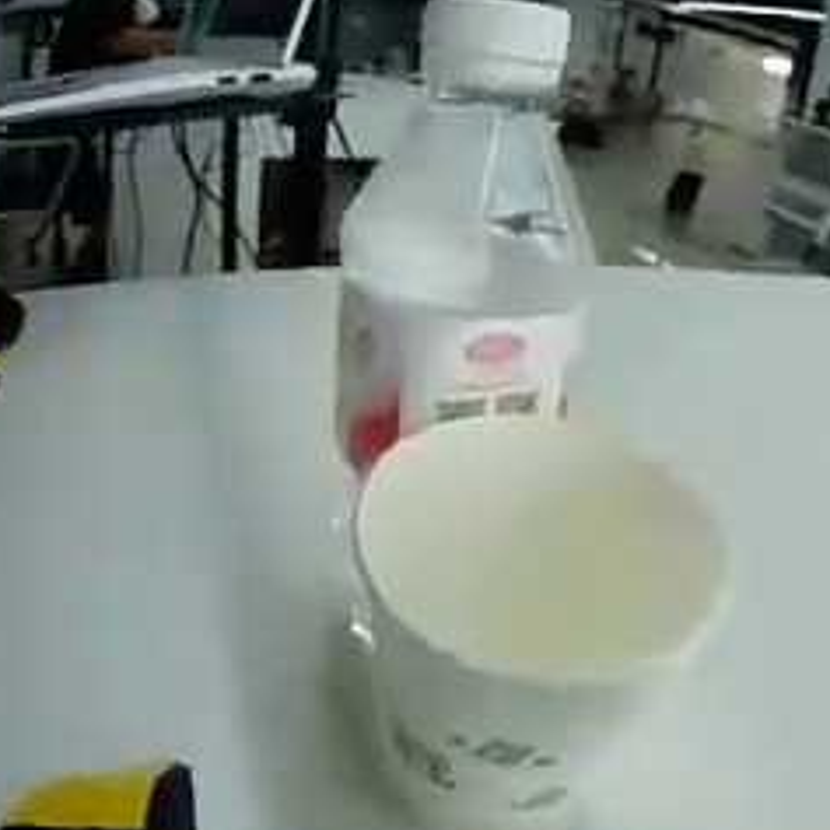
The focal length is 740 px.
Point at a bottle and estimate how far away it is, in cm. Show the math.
Pixel: (467, 257)
Endpoints: (341, 232), (586, 239)
Size in pixels = √((586 - 341)² + (239 - 232)²) = 245 px
True size ≈ 5.5 cm
Distance = focal length × true size / size in pixels = 740 × 5.5 / 245 = 16.6 cm
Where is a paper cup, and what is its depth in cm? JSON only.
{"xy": [544, 572], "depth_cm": 13.6}
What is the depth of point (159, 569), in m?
0.237
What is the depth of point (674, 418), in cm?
39.1
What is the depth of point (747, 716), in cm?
21.5
